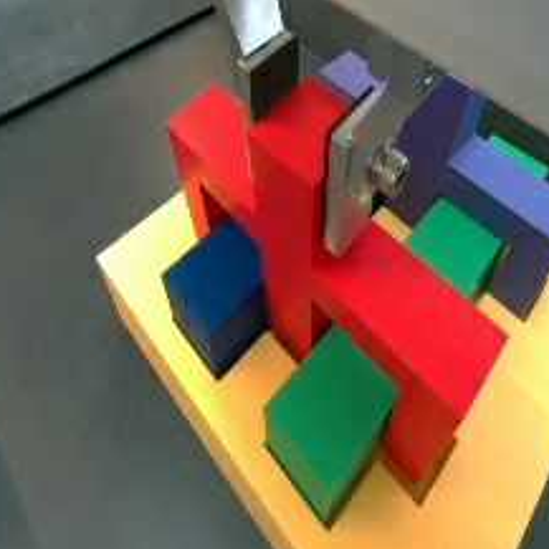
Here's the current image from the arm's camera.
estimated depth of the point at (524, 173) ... 20.4 centimeters
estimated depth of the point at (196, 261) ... 19.1 centimeters
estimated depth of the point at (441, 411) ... 12.3 centimeters
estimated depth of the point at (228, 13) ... 11.7 centimeters
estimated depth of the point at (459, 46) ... 6.4 centimeters
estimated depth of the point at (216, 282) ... 18.6 centimeters
